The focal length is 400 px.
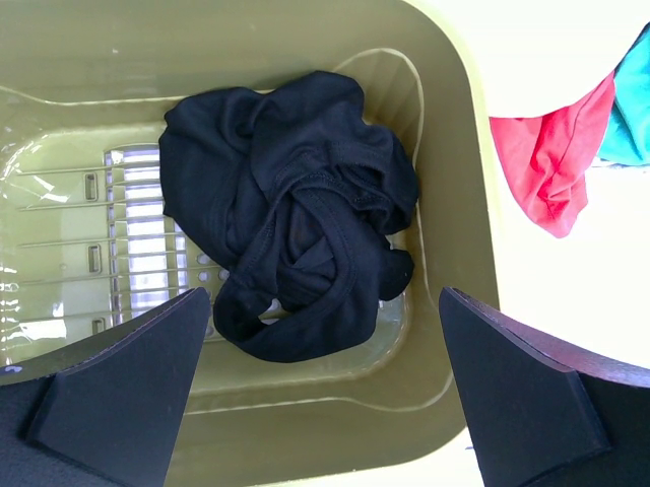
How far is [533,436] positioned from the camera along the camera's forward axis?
8.3 cm

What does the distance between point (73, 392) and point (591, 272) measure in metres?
0.446

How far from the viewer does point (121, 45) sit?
25.1 cm

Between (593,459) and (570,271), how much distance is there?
1.247 ft

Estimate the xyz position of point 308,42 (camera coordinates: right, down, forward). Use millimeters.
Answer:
(-13, -140, 266)

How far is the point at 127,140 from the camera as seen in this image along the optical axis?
1.155ft

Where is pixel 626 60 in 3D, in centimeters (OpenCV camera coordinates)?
(27.3, -17.3, 36.1)

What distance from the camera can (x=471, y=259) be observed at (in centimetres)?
23.9

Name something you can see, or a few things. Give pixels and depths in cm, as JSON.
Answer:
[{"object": "crumpled black fabric garment", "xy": [288, 213], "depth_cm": 28.6}]

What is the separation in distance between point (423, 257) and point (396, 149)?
88mm

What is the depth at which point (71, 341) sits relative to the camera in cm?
33.8

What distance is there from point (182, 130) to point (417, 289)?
0.230 meters

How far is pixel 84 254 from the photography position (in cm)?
34.5

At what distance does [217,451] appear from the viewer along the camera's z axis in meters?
0.246

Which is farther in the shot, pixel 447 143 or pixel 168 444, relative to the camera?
pixel 447 143

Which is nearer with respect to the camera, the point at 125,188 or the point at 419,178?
the point at 419,178

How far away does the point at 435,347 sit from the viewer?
287mm
